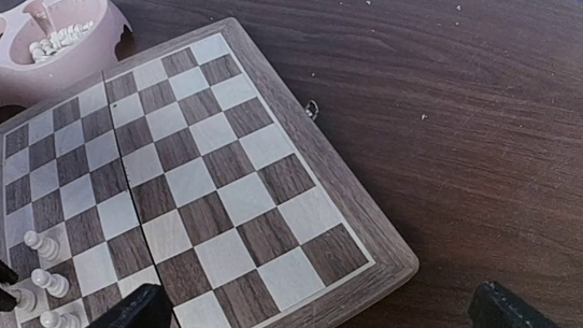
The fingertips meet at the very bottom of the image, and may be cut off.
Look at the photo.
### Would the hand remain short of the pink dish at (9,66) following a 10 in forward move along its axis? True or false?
False

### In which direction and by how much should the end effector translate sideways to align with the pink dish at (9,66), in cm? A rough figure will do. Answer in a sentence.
Measured left/right from the fingertips, the pink dish at (9,66) sits 32 cm left.

